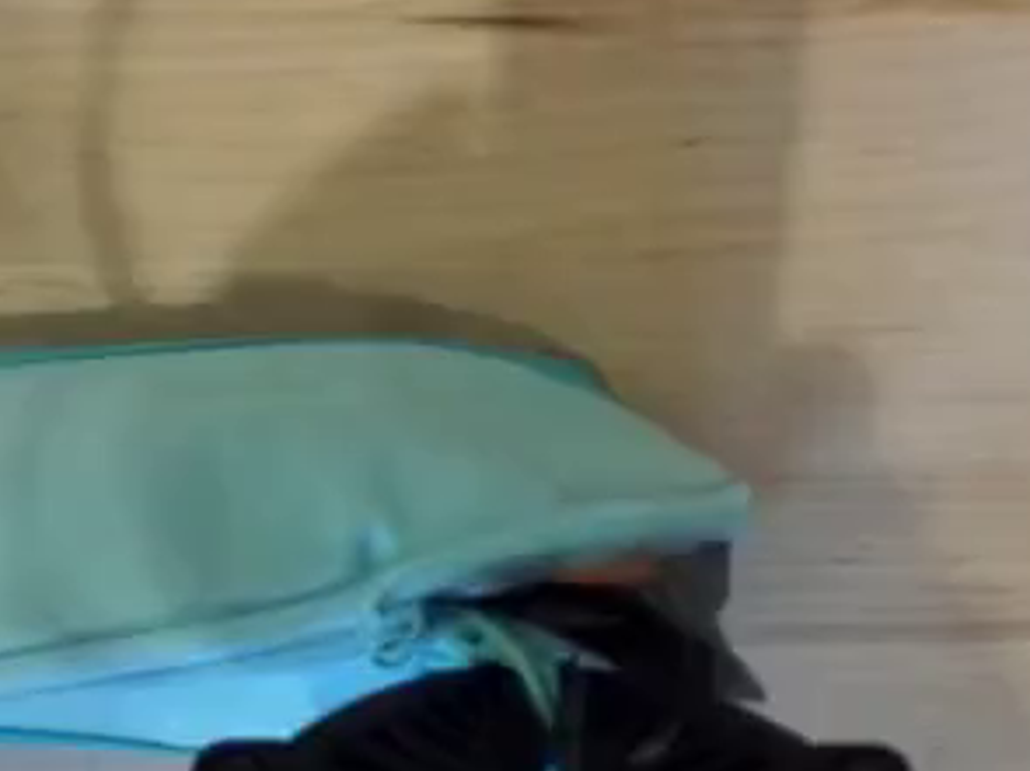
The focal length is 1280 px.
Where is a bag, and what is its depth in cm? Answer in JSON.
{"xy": [106, 525], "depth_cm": 20.7}
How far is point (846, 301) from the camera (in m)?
0.268
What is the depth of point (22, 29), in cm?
24.0
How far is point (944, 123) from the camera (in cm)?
25.4
